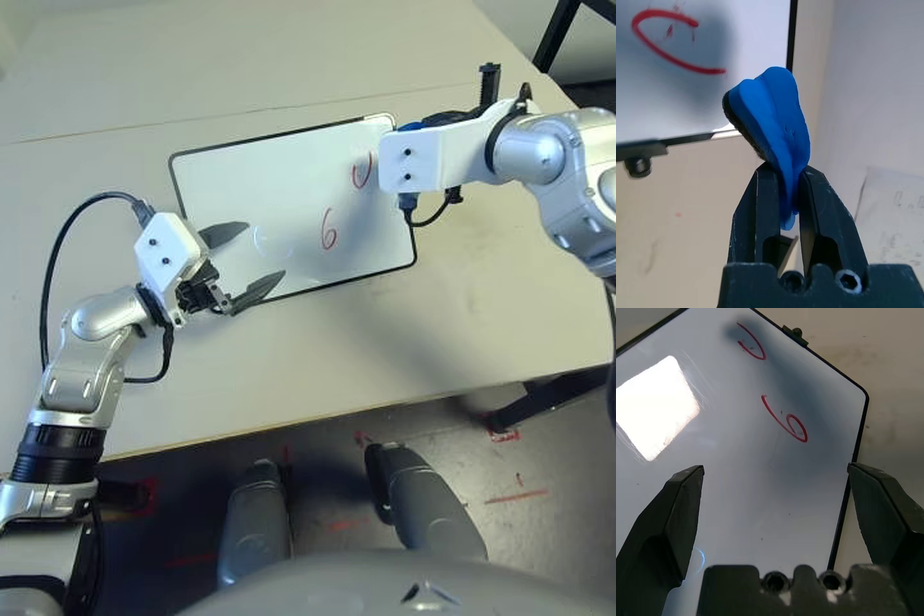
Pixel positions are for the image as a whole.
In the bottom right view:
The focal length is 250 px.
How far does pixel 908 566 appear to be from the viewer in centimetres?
8.1

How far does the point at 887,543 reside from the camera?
3.42 inches

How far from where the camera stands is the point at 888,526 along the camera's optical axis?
0.088 metres

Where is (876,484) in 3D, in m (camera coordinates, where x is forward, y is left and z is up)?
(0.097, -0.040, -0.008)

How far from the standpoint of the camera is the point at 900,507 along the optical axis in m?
0.085

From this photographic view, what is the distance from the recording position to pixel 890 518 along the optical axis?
86 mm

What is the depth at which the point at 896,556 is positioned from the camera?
0.268ft

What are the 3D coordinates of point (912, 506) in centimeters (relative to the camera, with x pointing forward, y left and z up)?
(8.5, -4.7, -1.5)

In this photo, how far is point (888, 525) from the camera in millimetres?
88

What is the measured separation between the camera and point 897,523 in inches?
3.21

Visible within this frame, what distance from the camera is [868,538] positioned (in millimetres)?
103

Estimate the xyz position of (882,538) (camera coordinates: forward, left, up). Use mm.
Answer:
(91, -40, -27)
